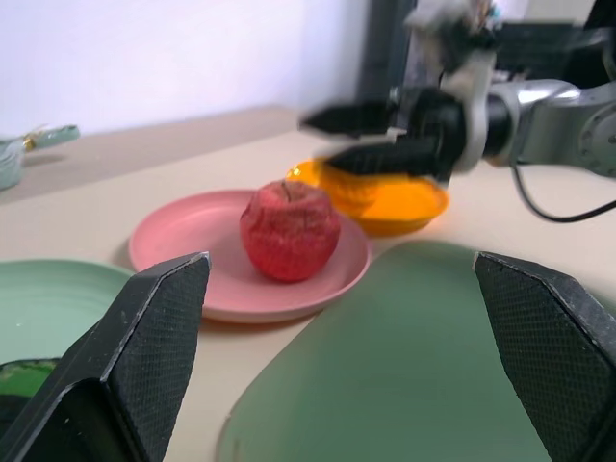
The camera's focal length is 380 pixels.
- What's the depth of the round pink plastic plate in this frame?
A: 80 cm
B: 173 cm
C: 37 cm
- C
- I'd like to know the width of the pinkish-red toy apple.
A: 5 cm
B: 3 cm
C: 8 cm
D: 13 cm
- C
- Can you tell how far the pinkish-red toy apple is from the camera?
A: 70 cm
B: 45 cm
C: 28 cm
- C
